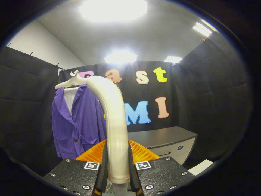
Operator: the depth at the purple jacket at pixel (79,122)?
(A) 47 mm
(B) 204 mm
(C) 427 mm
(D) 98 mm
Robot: (C) 427 mm
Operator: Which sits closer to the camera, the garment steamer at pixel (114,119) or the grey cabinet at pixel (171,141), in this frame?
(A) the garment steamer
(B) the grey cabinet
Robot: (A) the garment steamer
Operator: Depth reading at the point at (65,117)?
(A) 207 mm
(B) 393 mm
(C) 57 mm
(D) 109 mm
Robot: (B) 393 mm
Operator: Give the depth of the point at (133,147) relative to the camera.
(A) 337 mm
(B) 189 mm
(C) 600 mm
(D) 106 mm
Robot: (D) 106 mm
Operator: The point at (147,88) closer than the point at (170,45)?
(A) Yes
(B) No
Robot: (A) Yes
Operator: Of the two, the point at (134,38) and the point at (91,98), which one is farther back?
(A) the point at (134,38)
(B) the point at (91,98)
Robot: (A) the point at (134,38)
